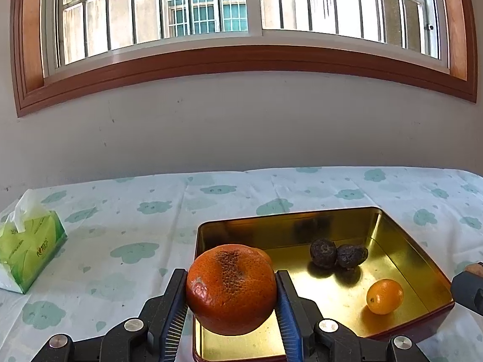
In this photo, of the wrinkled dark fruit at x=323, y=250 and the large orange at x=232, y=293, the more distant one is the wrinkled dark fruit.
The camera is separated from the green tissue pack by 28.6 cm.
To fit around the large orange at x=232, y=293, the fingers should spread 3.8 cm.
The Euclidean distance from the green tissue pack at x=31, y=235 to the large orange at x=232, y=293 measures 33.9 cm.
